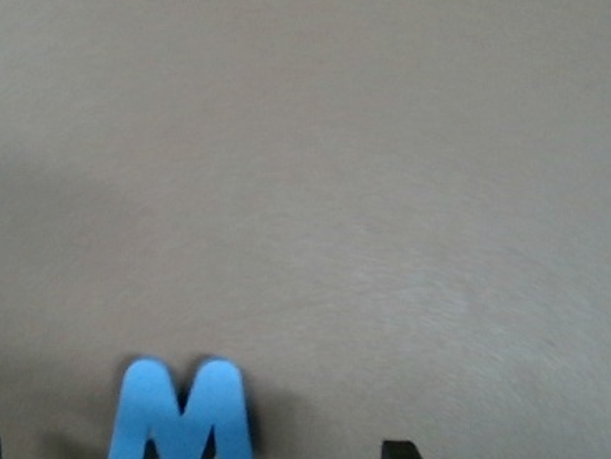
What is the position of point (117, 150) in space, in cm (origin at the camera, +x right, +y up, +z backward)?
(-5.2, 2.2, -17.1)

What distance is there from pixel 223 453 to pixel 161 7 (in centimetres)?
12.2

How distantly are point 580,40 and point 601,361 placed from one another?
0.096m

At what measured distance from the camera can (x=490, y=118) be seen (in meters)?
0.195

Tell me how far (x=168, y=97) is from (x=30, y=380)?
85mm

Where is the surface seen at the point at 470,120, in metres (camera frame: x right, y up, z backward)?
(0.047, 0.032, -0.194)

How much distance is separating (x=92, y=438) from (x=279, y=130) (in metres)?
0.099

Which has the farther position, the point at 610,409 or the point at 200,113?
the point at 610,409

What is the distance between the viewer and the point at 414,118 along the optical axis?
0.190m

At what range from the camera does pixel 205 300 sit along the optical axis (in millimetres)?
176

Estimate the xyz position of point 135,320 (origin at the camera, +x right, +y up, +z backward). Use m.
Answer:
(-0.046, -0.025, -0.171)

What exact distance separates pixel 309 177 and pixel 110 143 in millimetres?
56

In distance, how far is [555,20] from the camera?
20.0 centimetres

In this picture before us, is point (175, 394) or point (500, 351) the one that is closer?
point (175, 394)

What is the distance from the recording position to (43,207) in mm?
167

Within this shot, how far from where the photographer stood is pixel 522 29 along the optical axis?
0.198 m

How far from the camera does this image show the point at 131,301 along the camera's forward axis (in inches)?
6.74

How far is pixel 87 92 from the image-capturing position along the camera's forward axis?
170 millimetres

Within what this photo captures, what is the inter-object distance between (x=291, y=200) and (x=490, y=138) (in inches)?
2.44

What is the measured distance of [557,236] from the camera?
7.82 inches

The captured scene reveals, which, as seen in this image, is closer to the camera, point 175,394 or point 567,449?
point 175,394
